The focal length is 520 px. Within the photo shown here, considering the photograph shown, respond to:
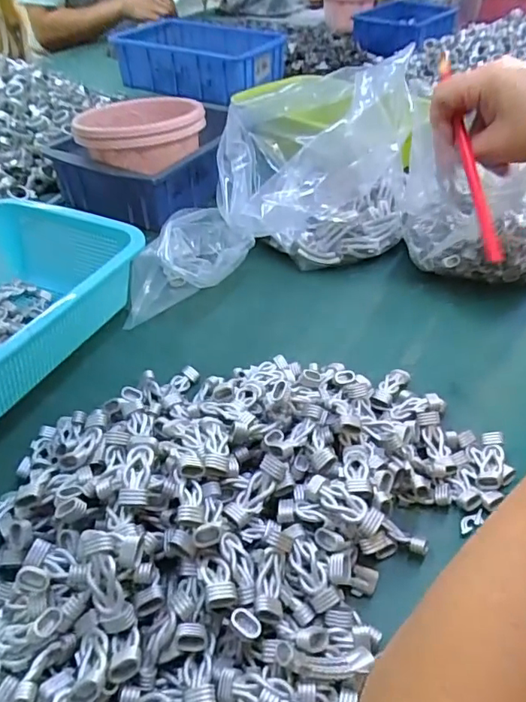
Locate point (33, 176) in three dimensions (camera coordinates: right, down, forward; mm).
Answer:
(-304, -232, 702)

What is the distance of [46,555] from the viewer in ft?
0.916

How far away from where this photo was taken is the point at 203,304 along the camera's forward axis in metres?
0.506

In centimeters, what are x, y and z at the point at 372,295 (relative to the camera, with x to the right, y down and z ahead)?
(11.1, -5.7, 52.4)

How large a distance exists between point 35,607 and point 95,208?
0.527 metres

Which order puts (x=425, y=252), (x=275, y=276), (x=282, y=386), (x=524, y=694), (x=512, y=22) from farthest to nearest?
(x=512, y=22) > (x=275, y=276) > (x=425, y=252) > (x=282, y=386) > (x=524, y=694)

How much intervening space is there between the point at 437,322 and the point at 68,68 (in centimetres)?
112.3

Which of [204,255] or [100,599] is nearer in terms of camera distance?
[100,599]

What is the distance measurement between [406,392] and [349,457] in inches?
4.01

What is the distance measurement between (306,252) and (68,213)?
9.35 inches

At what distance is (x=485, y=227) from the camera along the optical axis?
0.464 meters

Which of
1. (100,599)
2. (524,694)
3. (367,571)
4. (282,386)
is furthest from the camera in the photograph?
(282,386)

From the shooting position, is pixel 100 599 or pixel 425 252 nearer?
pixel 100 599

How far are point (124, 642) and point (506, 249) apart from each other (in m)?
0.447

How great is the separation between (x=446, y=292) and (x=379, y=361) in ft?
0.433

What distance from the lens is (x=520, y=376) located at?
0.433 meters

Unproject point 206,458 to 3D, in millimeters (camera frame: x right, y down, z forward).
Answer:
(-32, 62, 296)

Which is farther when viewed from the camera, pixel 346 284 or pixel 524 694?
pixel 346 284

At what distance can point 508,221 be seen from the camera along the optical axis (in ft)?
1.550

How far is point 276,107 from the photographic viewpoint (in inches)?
20.84

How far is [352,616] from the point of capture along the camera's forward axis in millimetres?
266

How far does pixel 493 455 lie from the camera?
354 mm

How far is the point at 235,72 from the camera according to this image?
0.960 m
